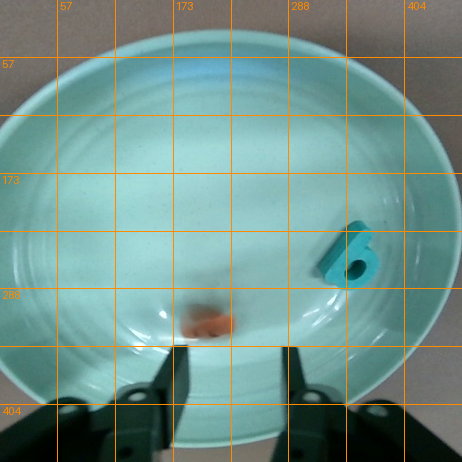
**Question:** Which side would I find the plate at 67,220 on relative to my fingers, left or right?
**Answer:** left

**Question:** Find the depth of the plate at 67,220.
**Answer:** 0.145 meters

